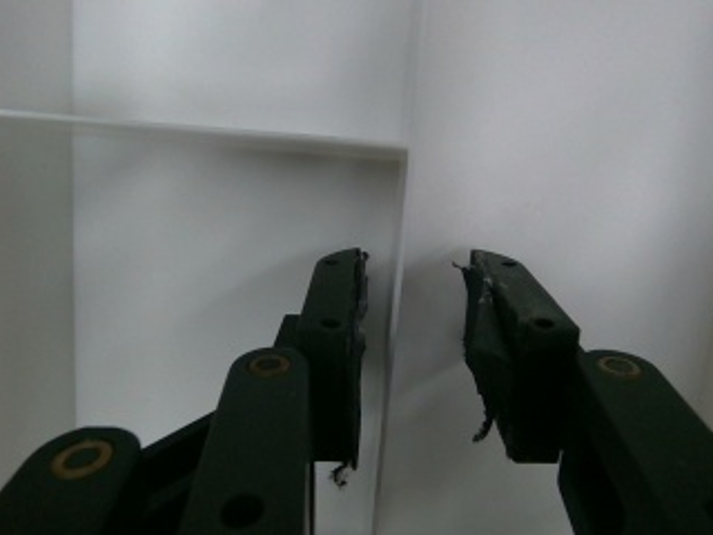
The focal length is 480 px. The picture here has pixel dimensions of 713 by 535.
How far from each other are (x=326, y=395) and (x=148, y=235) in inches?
3.10

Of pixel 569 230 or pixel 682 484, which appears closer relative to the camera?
pixel 682 484

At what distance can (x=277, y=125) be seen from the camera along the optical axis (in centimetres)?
11.6

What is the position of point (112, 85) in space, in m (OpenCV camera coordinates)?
(-0.058, -0.043, 0.116)

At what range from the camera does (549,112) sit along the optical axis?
0.114m

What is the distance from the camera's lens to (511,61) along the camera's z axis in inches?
4.38

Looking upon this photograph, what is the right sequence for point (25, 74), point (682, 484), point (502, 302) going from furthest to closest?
point (25, 74)
point (502, 302)
point (682, 484)

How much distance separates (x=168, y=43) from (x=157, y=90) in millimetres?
11

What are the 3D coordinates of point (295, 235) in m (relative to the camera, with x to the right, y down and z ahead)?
(-0.016, -0.009, 0.128)

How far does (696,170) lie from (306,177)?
0.319ft

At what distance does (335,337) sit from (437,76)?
7.1 centimetres

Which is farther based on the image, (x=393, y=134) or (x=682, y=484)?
(x=393, y=134)

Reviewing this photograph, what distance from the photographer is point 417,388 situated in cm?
12.0

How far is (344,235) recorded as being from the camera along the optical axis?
127 mm

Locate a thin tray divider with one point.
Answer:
(402, 212)

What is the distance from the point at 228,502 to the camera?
0.050 m

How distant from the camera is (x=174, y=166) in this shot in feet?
0.409

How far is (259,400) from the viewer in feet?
0.212
